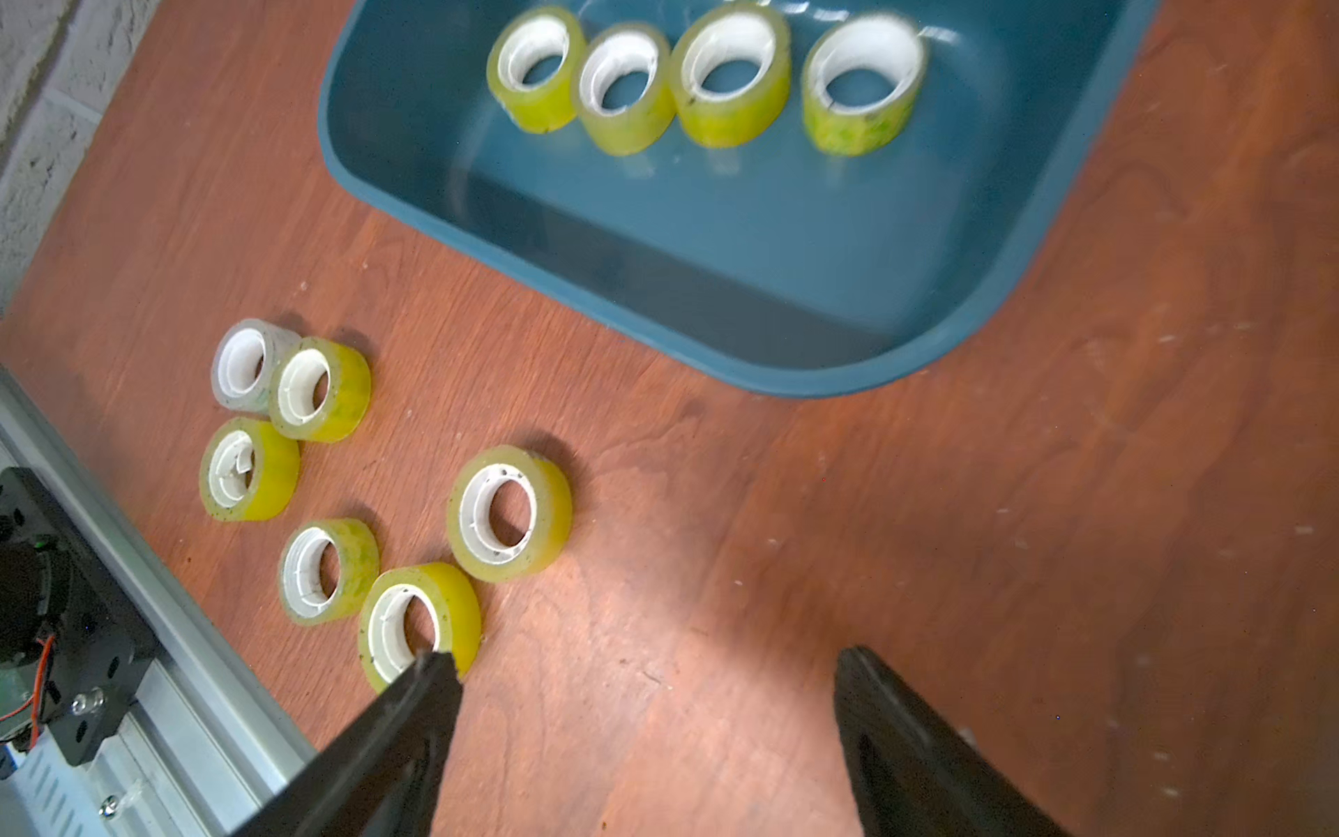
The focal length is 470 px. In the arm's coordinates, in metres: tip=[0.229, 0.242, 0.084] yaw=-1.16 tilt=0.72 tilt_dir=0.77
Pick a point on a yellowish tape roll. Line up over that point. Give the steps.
Yellowish tape roll: at (248, 469)
Spot straight below the gripper: (720, 612)
Error right in the picture ≈ -0.247 m
Error up in the picture ≈ 0.052 m
Picture right, in the arm's axes = (cos(yaw), sin(yaw)) = (cos(-1.16), sin(-1.16)) = (0.399, -0.917)
Picture up, in the arm's axes = (-sin(yaw), cos(yaw)) = (0.917, 0.399)
Move = error right × picture right + error up × picture up = -0.247 × (0.399, -0.917) + 0.052 × (0.917, 0.399) = (-0.051, 0.247) m
Target = tip + move = (0.229, 0.242) + (-0.051, 0.247) = (0.178, 0.489) m
Distance to move = √((-0.051)² + 0.247²) = 0.252 m
Lined up to begin with (within 0.02 m)? 0.252 ≥ 0.02, so no
